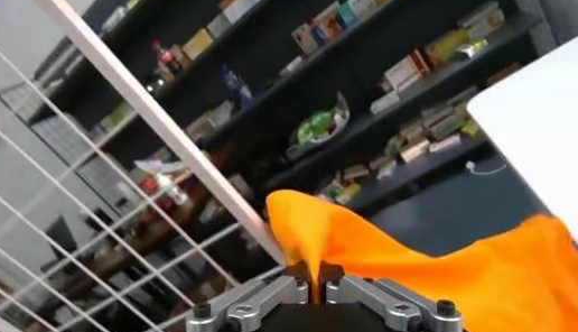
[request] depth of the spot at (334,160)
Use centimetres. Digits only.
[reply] 203.0
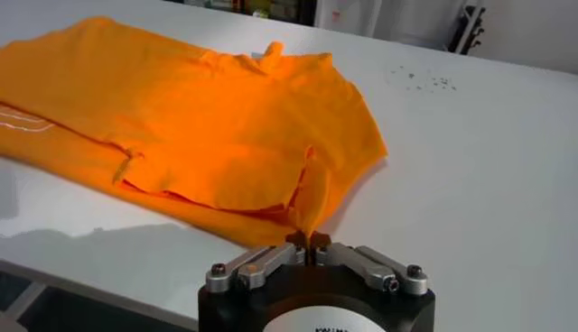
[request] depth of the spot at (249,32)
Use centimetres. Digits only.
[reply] 58.4
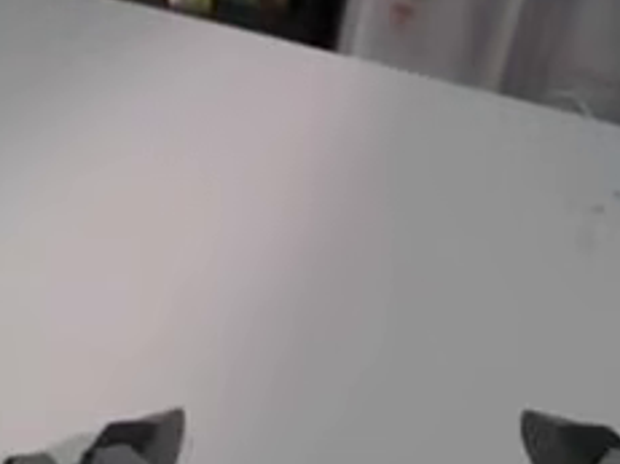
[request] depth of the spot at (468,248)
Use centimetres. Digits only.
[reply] 45.9
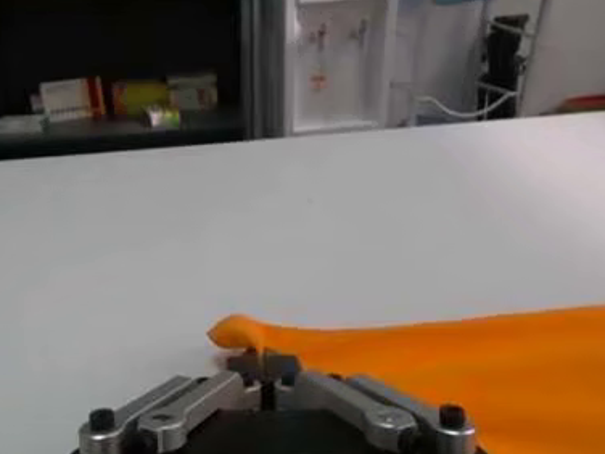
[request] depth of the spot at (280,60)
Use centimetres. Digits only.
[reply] 137.1
